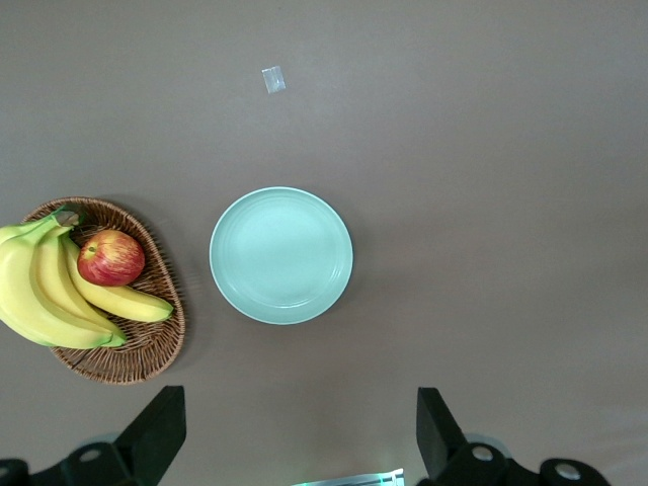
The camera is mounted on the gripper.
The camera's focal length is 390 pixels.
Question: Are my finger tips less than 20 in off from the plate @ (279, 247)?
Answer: yes

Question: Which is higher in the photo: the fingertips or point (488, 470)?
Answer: the fingertips

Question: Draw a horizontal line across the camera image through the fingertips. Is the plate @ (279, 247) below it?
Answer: no

